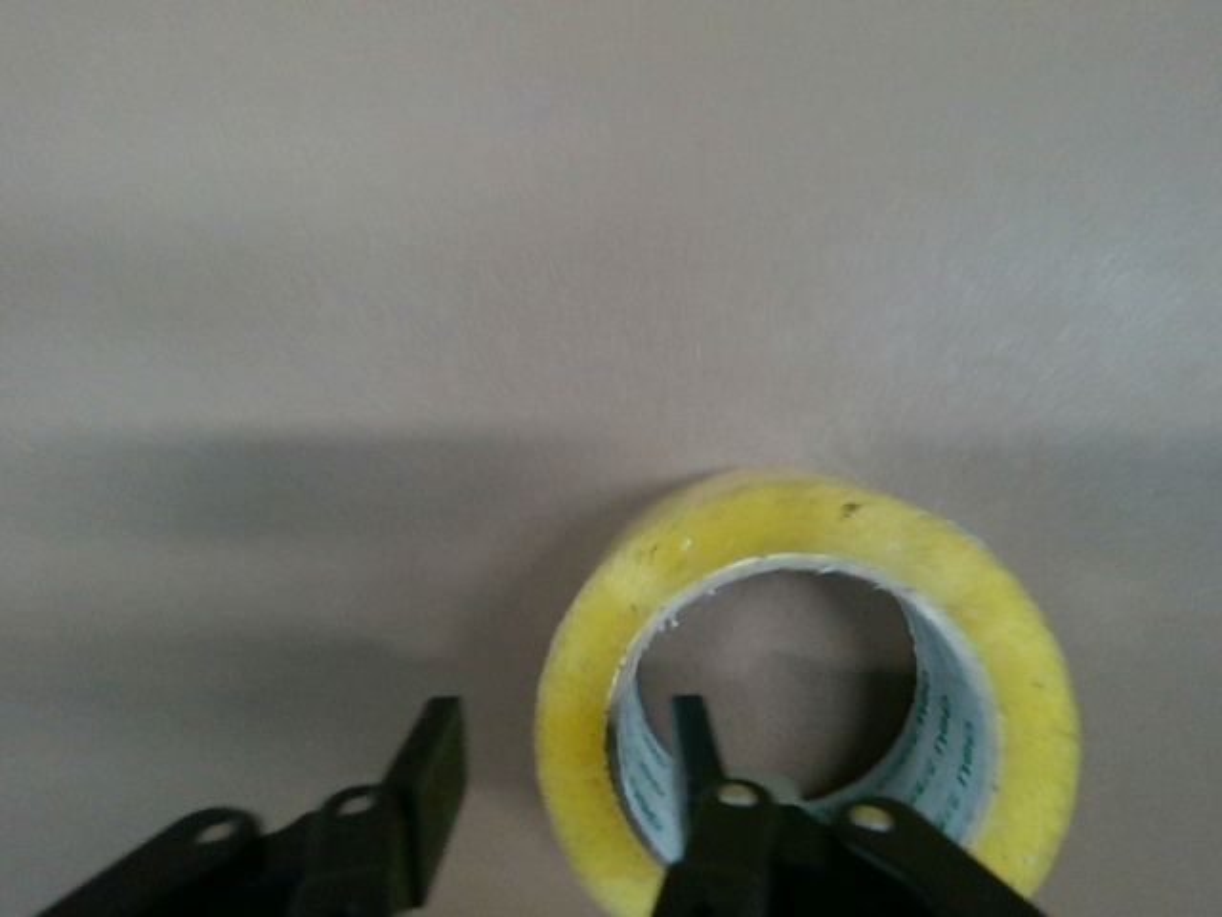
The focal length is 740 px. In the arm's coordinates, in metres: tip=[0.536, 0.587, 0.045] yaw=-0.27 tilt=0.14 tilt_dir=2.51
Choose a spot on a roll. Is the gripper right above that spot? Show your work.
Roll: at (566, 717)
Going straight down, the gripper lands at: (567, 730)
Error right in the image ≈ 0.001 m
Error up in the image ≈ 0.008 m
Image right, in the arm's axes = (cos(yaw), sin(yaw)) = (cos(-0.27), sin(-0.27)) = (0.964, -0.267)
Image up, in the arm's axes = (-sin(yaw), cos(yaw)) = (0.267, 0.964)
Move = error right × image right + error up × image up = 0.001 × (0.964, -0.267) + 0.008 × (0.267, 0.964) = (0.003, 0.007) m
Goal = tip + move = (0.536, 0.587) + (0.003, 0.007) = (0.539, 0.594) m
Distance to move = √(0.003² + 0.007²) = 0.008 m
Lined up (within 0.02 m)? 0.008 < 0.02, so yes
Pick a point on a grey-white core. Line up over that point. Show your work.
Grey-white core: at (946, 723)
Going straight down, the gripper lands at: (567, 730)
Error right in the image ≈ 0.084 m
Error up in the image ≈ -0.002 m
Image right, in the arm's axes = (cos(yaw), sin(yaw)) = (cos(-0.27), sin(-0.27)) = (0.964, -0.267)
Image up, in the arm's axes = (-sin(yaw), cos(yaw)) = (0.267, 0.964)
Move = error right × image right + error up × image up = 0.084 × (0.964, -0.267) + (-0.002) × (0.267, 0.964) = (0.080, -0.024) m
Goal = tip + move = (0.536, 0.587) + (0.080, -0.024) = (0.616, 0.563) m
Distance to move = √(0.080² + (-0.024)²) = 0.084 m
Lined up already (within 0.02 m)? 0.084 ≥ 0.02, so no
